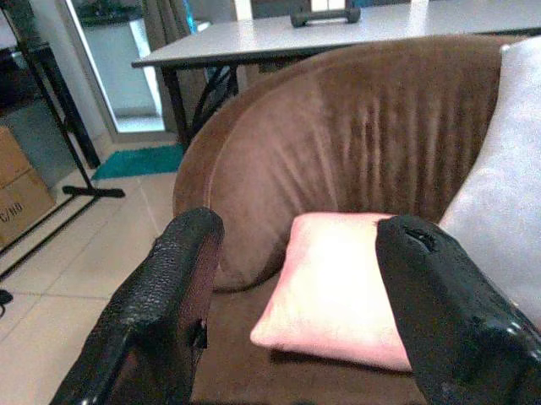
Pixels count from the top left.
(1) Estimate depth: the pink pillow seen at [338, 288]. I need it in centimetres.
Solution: 46.0 cm
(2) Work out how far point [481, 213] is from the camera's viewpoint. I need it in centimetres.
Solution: 40.6 cm
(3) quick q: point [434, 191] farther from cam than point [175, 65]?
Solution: no
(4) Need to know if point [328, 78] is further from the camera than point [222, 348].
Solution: yes
